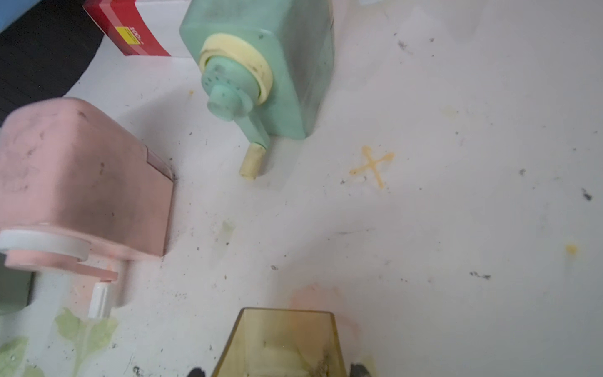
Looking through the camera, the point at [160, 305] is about 159 millimetres away.
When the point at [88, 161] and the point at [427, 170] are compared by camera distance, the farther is the point at [427, 170].
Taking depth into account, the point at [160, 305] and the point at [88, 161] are 88 millimetres apart.
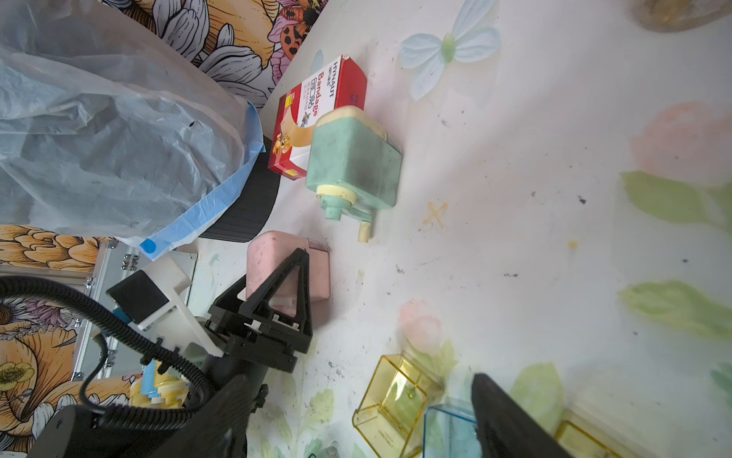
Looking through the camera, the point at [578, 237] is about 157 millimetres away.
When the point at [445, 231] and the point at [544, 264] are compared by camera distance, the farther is the point at [445, 231].
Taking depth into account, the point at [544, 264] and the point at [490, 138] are 99 millimetres apart.
